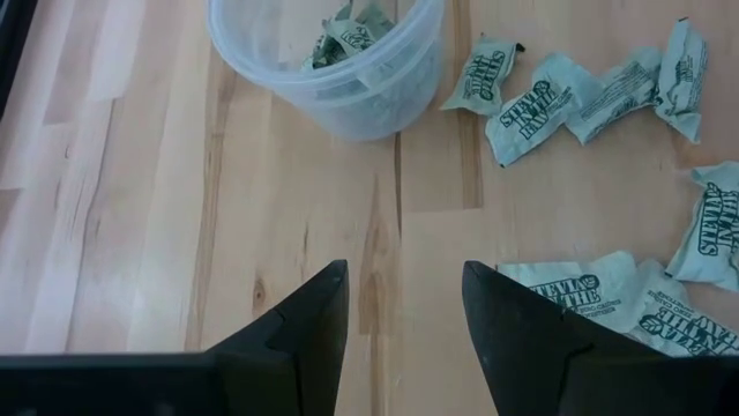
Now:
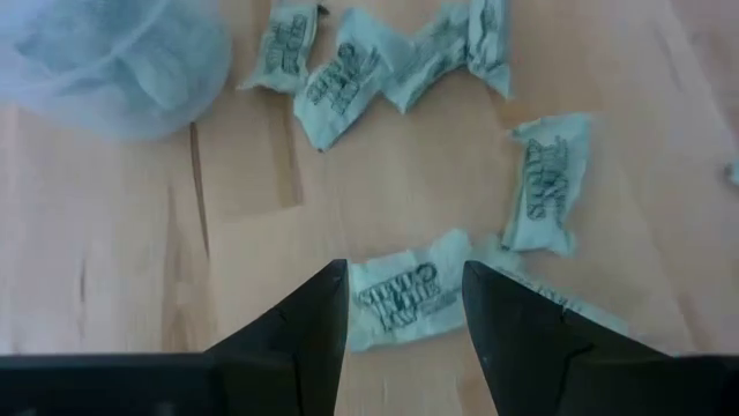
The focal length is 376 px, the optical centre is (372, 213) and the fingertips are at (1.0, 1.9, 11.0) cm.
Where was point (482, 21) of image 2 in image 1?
[676, 70]
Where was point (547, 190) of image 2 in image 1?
[723, 231]
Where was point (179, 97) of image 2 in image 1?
[394, 111]
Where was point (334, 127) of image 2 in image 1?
[518, 148]
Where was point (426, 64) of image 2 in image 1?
[612, 103]
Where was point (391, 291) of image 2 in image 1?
[556, 292]
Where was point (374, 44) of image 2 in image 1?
[569, 84]
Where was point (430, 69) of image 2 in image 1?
[615, 108]
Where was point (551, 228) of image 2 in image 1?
[722, 266]
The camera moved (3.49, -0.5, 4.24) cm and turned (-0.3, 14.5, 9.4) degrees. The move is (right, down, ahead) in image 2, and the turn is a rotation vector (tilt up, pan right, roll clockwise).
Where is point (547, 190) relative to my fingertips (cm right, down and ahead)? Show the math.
In image 1: (723, 231)
Lens distortion: small, but the point shifts too little to triangulate reliably
Depth ≈ 14.4 cm
Right of the camera = (x − centre x) × depth / focal length = (547 − 372) × 14.4 / 376 = 6.7 cm
Down from the camera = (y − centre y) × depth / focal length = (190 − 213) × 14.4 / 376 = -0.9 cm
From the fingertips = (right, down, depth) − fingertips = (6.7, -0.9, 14.4) − (1.0, 1.9, 11.0) = (5.7, -2.8, 3.4) cm
Between the fingers? no
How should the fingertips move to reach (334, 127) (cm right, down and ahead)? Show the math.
In image 1: (518, 148)
Lens distortion: small
Corrected for the turn = (518, 148) rotated by (0.3, -14.5, -9.4) degrees = (405, 136)
Parallax in x = 405 − 334 = 71 px
Pixels from centre = 405 − 372 = 33 px
Depth = (focal length × move right − pixels from centre × move ahead) / parallax = (376 × 3.49 − 33 × 4.24) / 71 = (1312.24 − 139.92) / 71 = 1172.32 / 71 = 16.5 cm
Right of the camera = (x − centre x) × depth / focal length = (334 − 372) × 16.5 / 376 = -1.7 cm
Down from the camera = (y − centre y) × depth / focal length = (127 − 213) × 16.5 / 376 = -3.8 cm
From the fingertips = (right, down, depth) − fingertips = (-1.7, -3.8, 16.5) − (1.0, 1.9, 11.0) = (-2.7, -5.7, 5.5) cm
Between the fingers? no
